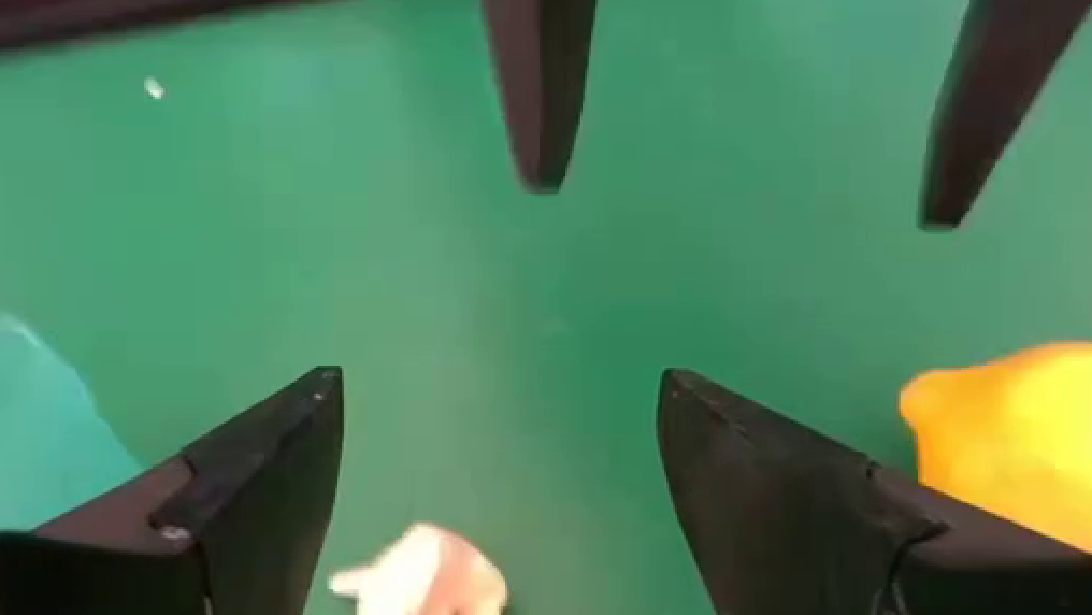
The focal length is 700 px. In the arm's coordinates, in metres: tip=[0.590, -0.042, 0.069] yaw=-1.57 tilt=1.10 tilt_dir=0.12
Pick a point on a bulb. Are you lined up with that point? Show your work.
Bulb: at (426, 594)
Going straight down, the gripper lands at: (552, 554)
Offset right in the image ~ -0.026 m
Offset up in the image ~ -0.010 m
Image right, in the arm's axes = (cos(yaw), sin(yaw)) = (cos(-1.57), sin(-1.57)) = (0.001, -1.000)
Image up, in the arm's axes = (-sin(yaw), cos(yaw)) = (1.000, 0.001)
Move = offset right * image right + offset up * image up = -0.026 * (0.001, -1.000) + (-0.010) * (1.000, 0.001) = (-0.010, 0.026) m
Target = tip + move = (0.590, -0.042) + (-0.010, 0.026) = (0.580, -0.016) m
Distance to move = sqrt((-0.010)**2 + 0.026**2) = 0.028 m
Lined up (within 0.02 m)? 0.028 >= 0.02, so no
